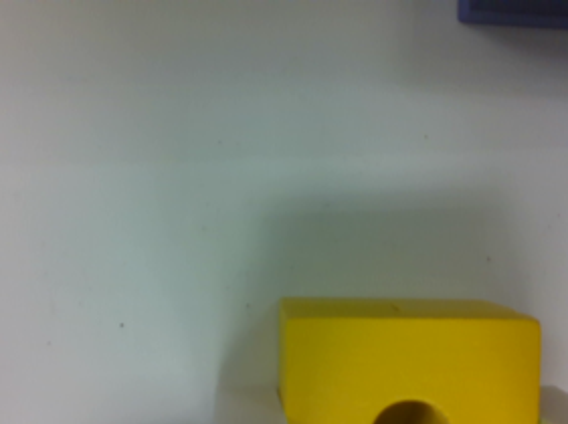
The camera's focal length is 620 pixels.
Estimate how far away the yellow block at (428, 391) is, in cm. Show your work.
Actual span ≈ 5.1 cm
Endpoints: (281, 391), (538, 391)
Apparent span = 538 - 281 = 257 px
Depth = focal length × actual span / apparent span = 620 × 5.1 / 257 = 12.3 cm
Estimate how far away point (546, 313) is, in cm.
15.6
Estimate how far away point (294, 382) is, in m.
0.124
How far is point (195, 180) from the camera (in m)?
0.150
